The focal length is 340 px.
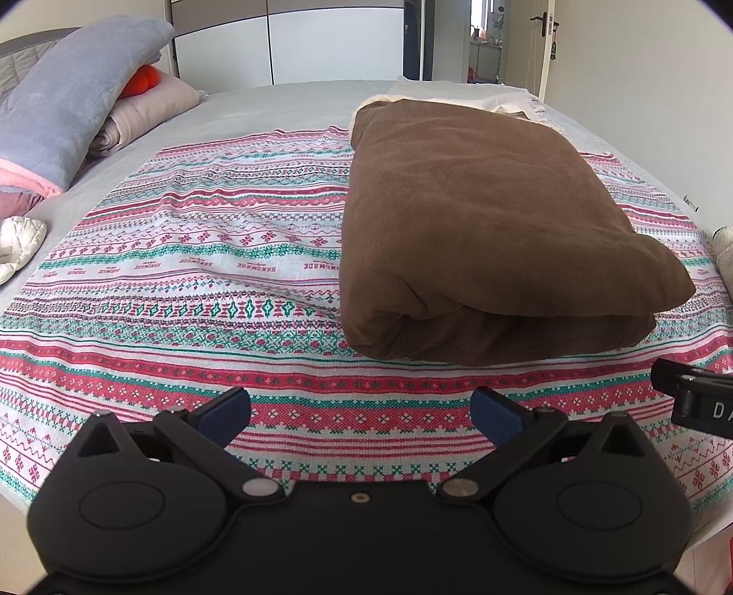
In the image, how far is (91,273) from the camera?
33.5 cm

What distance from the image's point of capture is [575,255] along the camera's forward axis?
188 millimetres

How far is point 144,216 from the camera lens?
1.375 feet

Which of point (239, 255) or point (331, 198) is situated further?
point (331, 198)

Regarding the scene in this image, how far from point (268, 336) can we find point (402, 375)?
4.41 inches

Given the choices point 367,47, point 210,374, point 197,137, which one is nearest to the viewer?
point 210,374

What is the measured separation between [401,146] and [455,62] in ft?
12.658

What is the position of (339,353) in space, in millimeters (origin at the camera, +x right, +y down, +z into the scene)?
(-16, 33, 259)

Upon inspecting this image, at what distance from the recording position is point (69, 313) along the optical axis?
0.286m

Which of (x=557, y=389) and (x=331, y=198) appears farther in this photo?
(x=331, y=198)

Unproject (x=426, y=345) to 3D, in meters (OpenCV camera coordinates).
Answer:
(0.046, 0.024, 0.234)

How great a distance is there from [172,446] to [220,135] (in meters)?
0.832

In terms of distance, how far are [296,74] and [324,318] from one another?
7.219ft

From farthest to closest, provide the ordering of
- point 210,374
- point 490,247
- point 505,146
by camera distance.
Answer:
1. point 505,146
2. point 210,374
3. point 490,247

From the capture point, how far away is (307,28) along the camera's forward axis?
1.562m

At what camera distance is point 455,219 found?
20.4 centimetres

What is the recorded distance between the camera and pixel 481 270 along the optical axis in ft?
0.637

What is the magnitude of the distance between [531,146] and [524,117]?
0.696 metres

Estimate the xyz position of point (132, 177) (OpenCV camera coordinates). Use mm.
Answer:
(-480, -279, 560)

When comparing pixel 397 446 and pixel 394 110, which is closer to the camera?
pixel 397 446

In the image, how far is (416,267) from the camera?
198 millimetres

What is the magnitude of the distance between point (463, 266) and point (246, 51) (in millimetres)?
2357

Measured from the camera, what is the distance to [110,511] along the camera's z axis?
0.044 m
